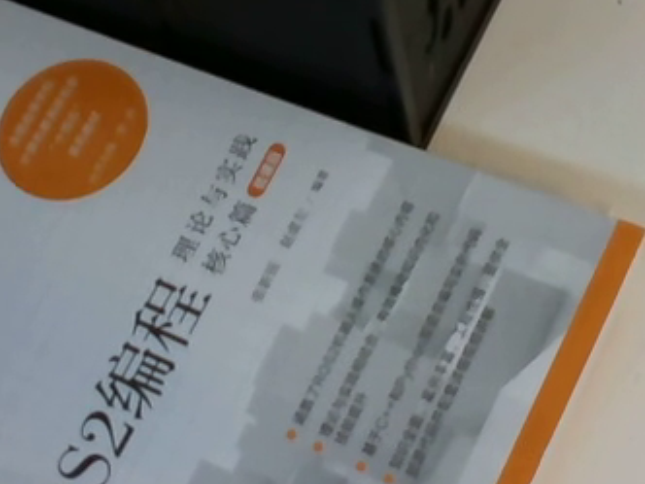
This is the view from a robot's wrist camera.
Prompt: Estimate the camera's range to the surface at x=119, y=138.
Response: About 38.4 centimetres

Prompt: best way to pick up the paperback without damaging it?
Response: Grip it by the spine, keeping it closed.

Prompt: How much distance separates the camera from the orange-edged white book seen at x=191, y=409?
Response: About 34.0 centimetres

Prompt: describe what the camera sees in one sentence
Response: A pale book with Chinese text, an orange oval and an orange edge lies tilted on a light surface, with a dark object behind it.

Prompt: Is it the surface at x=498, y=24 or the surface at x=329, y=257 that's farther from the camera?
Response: The surface at x=498, y=24

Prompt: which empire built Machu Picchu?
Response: The Inca Empire

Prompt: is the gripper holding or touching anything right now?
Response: No gripper is visible in the photo, and nothing is seen being held.

